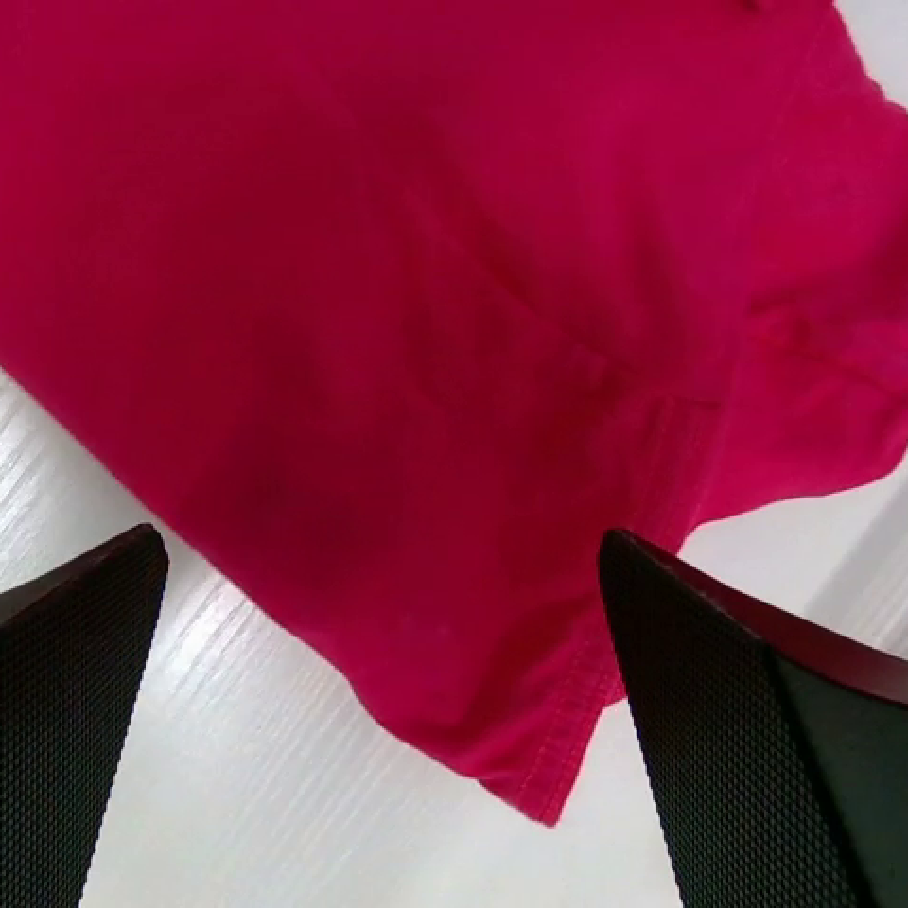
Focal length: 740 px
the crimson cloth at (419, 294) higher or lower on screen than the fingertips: higher
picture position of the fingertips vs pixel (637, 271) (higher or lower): lower
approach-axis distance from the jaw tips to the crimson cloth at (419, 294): 1.9 in
